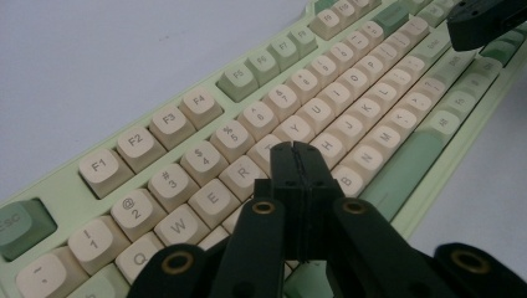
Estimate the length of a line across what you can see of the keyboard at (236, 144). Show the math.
Physical size ≈ 28.6 cm
Endpoints: (26, 189), (506, 88)
Size in pixels = √((506 − 26)² + (189 − 88)²) = 491 px
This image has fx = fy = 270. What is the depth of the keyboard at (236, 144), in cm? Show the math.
Distance = focal length × physical size ÷ size in pixels = 270 × 28.6 ÷ 491 = 15.7 cm
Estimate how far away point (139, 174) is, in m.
0.131
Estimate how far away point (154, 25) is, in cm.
23.9
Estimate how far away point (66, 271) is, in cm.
10.3
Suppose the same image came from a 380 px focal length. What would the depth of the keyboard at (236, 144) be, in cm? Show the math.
Distance = focal length × physical size ÷ size in pixels = 380 × 28.6 ÷ 491 = 22.1 cm
